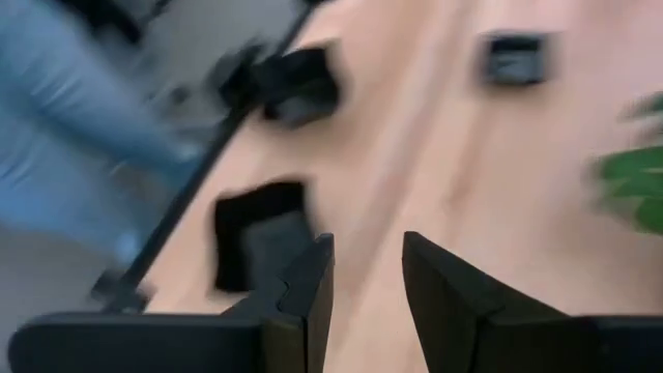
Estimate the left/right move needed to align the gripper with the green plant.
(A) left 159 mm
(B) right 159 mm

(B)

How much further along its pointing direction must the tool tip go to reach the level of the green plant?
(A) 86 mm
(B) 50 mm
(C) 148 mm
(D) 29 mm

(A)

